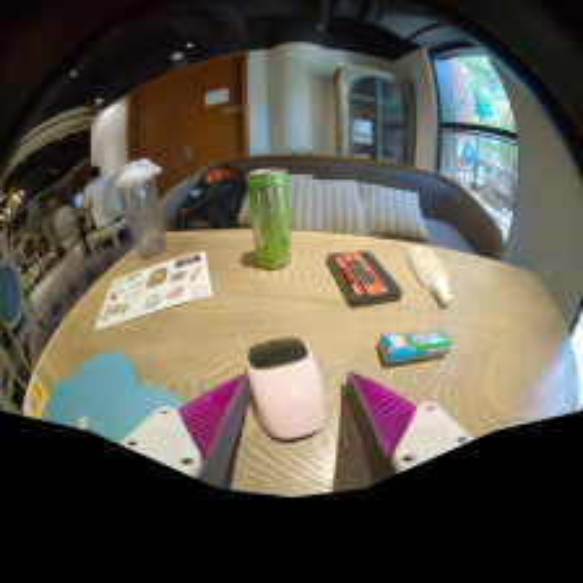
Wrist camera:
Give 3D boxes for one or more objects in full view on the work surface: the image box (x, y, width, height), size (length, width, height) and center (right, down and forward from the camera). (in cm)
pink computer mouse: [247, 338, 78, 102], [8.6, 5.6, 3.5], [-0.5, 8.2, 17.9] cm

